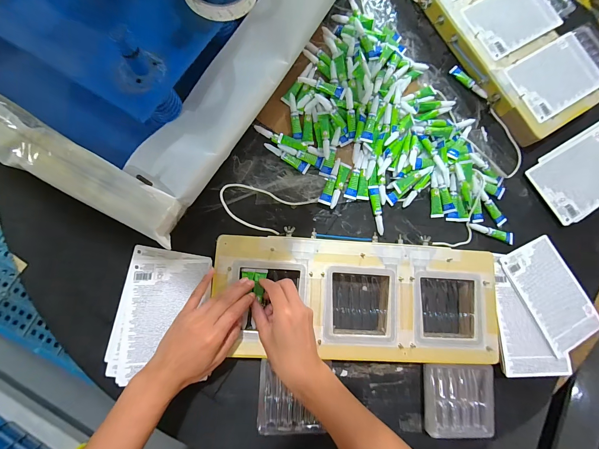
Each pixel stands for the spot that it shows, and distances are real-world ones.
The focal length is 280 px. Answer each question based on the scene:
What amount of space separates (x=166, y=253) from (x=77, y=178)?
15.0cm

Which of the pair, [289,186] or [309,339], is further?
[289,186]

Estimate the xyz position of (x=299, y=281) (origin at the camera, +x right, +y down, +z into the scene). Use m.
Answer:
(0.000, 0.083, 0.413)

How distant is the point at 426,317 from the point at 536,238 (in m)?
0.25

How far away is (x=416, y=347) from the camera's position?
0.41 metres

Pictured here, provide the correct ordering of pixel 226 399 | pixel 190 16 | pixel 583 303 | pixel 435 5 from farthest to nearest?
pixel 435 5 > pixel 583 303 > pixel 226 399 > pixel 190 16

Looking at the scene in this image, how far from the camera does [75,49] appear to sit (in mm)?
315

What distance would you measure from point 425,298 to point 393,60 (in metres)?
0.41

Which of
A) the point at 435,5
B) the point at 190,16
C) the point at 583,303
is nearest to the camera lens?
the point at 190,16

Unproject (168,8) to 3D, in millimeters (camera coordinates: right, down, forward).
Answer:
(-159, -260, 343)

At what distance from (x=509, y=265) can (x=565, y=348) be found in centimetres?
14.6

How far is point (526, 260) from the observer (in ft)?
1.57

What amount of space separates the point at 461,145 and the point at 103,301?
0.63m

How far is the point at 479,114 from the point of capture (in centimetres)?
52.4

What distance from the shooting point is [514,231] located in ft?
1.63

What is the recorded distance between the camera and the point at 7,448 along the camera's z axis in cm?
49.2

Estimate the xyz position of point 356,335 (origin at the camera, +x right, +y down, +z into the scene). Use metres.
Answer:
(0.082, 0.162, 0.413)

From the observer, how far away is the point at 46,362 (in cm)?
68.1

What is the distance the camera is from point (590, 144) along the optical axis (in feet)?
1.60

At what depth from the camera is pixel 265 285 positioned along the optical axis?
384 millimetres

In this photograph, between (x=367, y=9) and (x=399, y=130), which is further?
(x=367, y=9)

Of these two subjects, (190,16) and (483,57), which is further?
(483,57)

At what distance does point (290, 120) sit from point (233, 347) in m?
0.36
